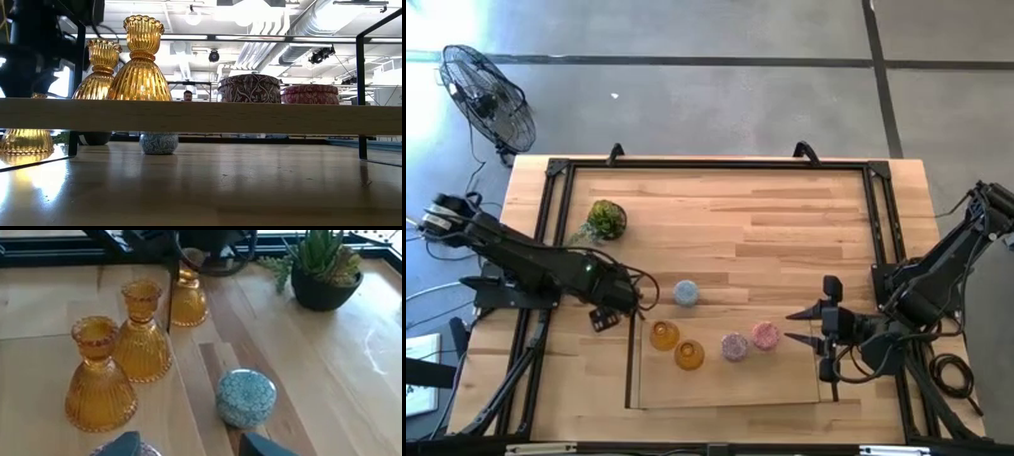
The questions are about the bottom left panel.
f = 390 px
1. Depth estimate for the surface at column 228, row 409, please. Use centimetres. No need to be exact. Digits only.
40
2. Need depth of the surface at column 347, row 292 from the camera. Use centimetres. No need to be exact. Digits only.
60
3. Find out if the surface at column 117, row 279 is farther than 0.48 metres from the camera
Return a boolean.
True
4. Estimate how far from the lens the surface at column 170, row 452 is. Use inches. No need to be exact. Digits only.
13
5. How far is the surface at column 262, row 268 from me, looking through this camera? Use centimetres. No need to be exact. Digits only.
71
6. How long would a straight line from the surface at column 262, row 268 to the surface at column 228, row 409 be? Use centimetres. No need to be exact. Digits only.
38
